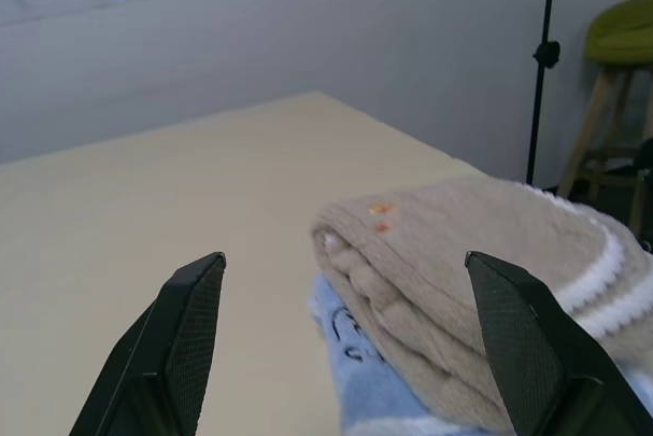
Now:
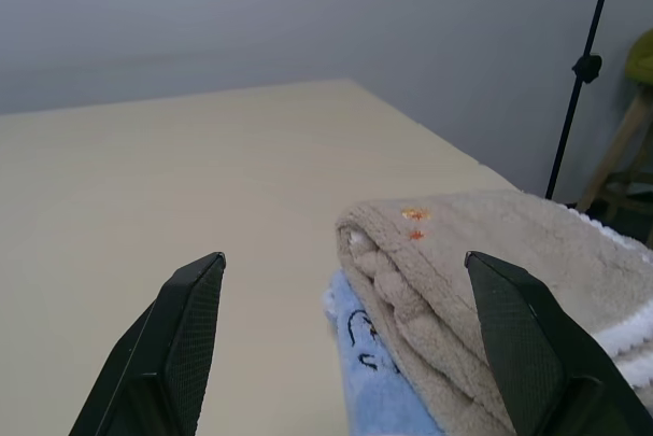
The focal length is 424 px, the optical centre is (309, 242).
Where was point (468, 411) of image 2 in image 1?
[447, 385]
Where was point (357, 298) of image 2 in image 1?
[338, 297]
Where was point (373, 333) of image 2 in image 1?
[357, 327]
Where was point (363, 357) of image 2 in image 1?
[348, 351]
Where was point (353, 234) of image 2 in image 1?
[327, 236]
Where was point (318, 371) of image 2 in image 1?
[312, 373]
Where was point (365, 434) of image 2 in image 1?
[355, 420]
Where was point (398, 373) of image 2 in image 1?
[383, 361]
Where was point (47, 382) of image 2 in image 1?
[50, 417]
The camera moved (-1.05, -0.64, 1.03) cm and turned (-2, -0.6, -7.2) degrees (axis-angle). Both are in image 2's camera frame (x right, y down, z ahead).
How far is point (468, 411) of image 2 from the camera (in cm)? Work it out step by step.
In image 1: (447, 385)
Lens distortion: small
Corrected for the turn = (447, 385) rotated by (2, 0.6, 7.2) degrees = (432, 385)
Parallax in x = 432 − 468 = -36 px
Pixels from centre = 432 − 309 = 123 px
Depth = (focal length × move right − pixels from centre × move ahead) ÷ parallax = (424 × (-1.05) − 123 × 1.03) ÷ (-36) = (-445.2 − 126.69) ÷ (-36) = -571.89 ÷ (-36) = 15.9 cm
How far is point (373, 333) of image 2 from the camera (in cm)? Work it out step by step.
In image 1: (357, 327)
Lens distortion: small
Corrected for the turn = (357, 327) rotated by (2, 0.6, 7.2) degrees = (351, 317)
Parallax in x = 351 − 373 = -22 px
Pixels from centre = 351 − 309 = 42 px
Depth = (focal length × move right − pixels from centre × move ahead) ÷ parallax = (424 × (-1.05) − 42 × 1.03) ÷ (-22) = (-445.2 − 43.26) ÷ (-22) = -488.46 ÷ (-22) = 22.2 cm
